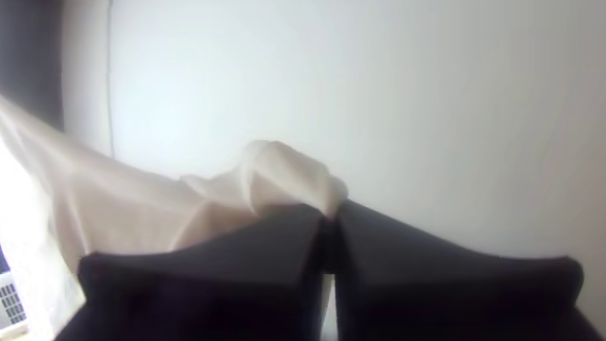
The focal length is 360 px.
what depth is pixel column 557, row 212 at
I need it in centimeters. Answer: 56.2 centimeters
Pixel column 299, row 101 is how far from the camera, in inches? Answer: 31.0 inches
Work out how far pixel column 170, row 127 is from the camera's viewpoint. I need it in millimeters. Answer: 1042 millimeters
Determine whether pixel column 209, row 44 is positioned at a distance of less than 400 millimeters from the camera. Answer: no
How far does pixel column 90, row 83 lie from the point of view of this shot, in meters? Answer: 1.292 meters
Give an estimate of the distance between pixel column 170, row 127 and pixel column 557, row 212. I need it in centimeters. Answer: 103.2 centimeters
